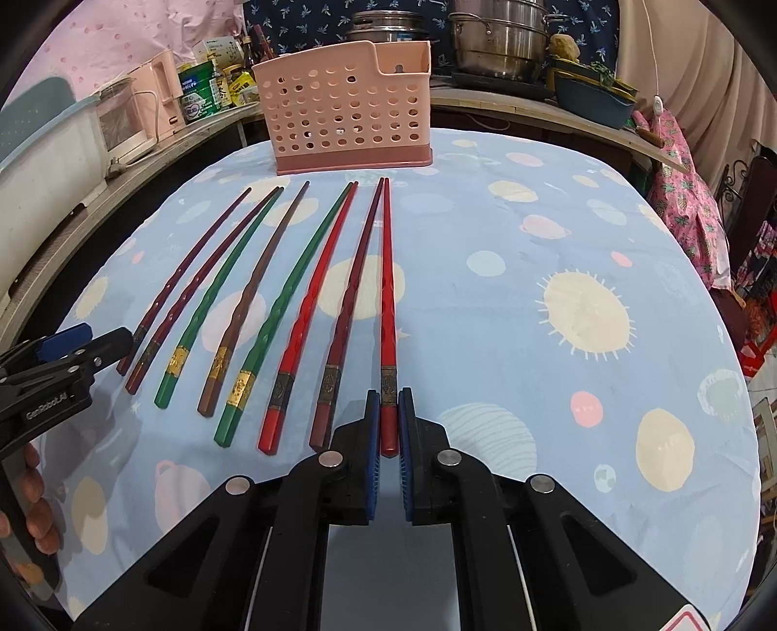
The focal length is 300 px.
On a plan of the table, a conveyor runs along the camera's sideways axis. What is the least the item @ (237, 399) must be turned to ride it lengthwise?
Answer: 69 deg
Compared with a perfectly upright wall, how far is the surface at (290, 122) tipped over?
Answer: 1 deg
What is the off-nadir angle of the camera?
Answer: 40 deg
